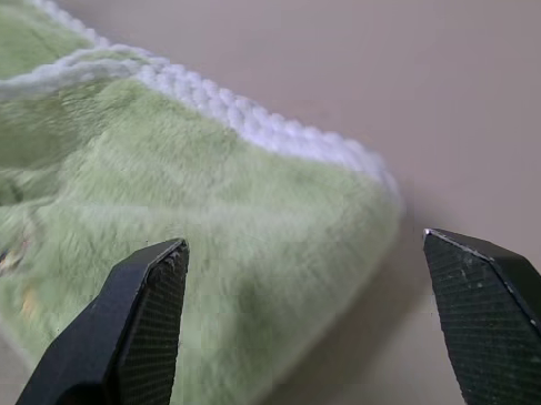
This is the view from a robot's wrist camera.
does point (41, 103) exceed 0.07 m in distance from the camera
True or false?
true
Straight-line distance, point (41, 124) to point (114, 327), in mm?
124 mm
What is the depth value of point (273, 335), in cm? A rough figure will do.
11 cm
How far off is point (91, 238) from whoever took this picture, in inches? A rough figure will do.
5 in
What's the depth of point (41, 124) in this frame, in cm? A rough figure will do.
16 cm
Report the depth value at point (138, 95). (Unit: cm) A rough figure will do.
17 cm
